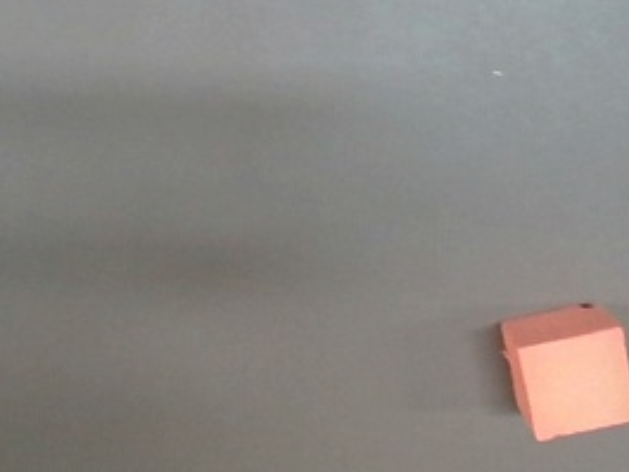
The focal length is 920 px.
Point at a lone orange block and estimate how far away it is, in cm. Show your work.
Position in the image: (573, 373)
Edge pixels: (557, 310), (583, 433)
Apparent size = √((583 − 557)² + (433 − 310)²) = 126 px
Physical size ≈ 7.5 cm
Depth = focal length × physical size ÷ apparent size = 920 × 7.5 ÷ 126 = 54.8 cm
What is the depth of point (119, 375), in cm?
60.9
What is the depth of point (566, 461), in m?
0.608
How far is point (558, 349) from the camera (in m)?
0.536
